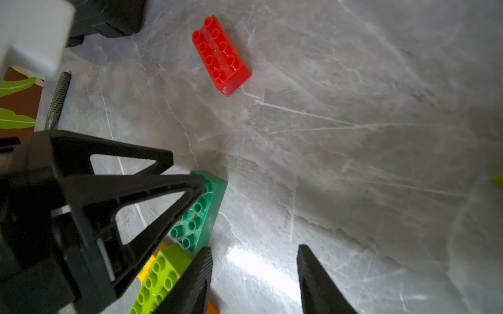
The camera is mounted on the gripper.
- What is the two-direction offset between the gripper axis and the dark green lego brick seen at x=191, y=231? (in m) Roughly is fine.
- left by 0.05 metres; down by 0.04 metres
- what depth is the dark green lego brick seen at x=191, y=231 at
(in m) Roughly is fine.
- 0.16 metres
